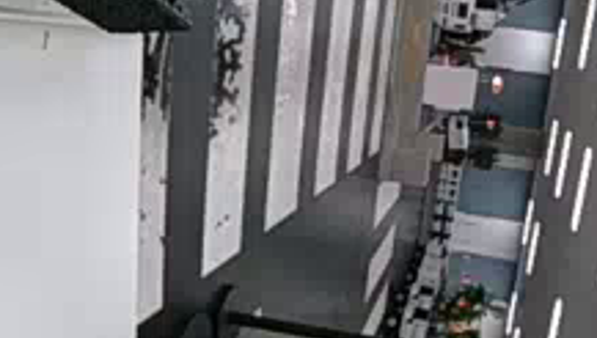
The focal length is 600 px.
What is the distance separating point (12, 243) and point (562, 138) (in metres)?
11.470

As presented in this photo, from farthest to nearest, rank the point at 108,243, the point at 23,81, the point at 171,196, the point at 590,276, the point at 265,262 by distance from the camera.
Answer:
the point at 590,276 → the point at 265,262 → the point at 171,196 → the point at 108,243 → the point at 23,81

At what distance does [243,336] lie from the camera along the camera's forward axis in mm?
3258

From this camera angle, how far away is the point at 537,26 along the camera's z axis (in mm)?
13496

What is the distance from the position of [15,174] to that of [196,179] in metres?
2.017

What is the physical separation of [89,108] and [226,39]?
2072mm

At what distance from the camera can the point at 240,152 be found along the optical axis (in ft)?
9.552

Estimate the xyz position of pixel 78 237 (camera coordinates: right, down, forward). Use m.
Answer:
(-0.206, 0.066, 0.612)

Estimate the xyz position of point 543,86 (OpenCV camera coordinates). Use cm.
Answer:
(584.6, -200.1, 1359.7)

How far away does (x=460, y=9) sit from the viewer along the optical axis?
8723 millimetres

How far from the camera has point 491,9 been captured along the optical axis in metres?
9.225

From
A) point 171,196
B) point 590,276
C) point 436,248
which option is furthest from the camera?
point 436,248

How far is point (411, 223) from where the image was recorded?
36.753ft

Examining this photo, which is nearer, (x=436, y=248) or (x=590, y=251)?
(x=590, y=251)

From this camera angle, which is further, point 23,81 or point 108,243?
point 108,243

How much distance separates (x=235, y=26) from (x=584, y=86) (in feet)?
27.294

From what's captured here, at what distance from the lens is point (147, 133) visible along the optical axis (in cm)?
213.6

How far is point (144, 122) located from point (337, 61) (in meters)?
2.360

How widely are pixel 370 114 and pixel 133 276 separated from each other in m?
5.090

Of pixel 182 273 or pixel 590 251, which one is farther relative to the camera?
pixel 590 251

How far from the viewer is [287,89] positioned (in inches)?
134.13

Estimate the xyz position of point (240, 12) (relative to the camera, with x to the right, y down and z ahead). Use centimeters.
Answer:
(-23.5, -67.7, 268.1)

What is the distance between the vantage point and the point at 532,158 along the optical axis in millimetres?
13850
